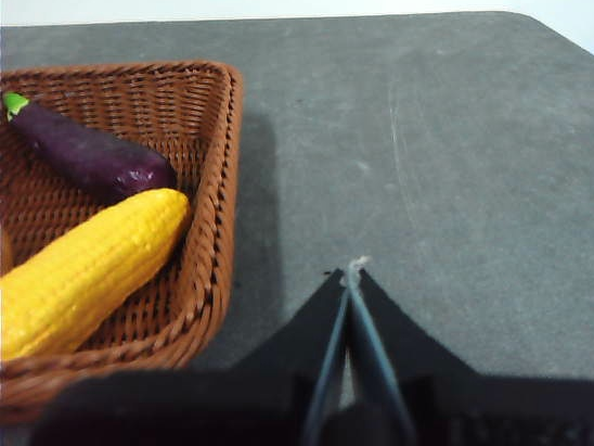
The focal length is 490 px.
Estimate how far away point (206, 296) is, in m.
0.192
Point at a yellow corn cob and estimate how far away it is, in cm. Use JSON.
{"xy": [92, 267], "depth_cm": 22.5}
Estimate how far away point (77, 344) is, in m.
0.219
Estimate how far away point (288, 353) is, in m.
0.084
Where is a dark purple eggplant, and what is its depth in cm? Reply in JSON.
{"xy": [92, 155], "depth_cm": 29.9}
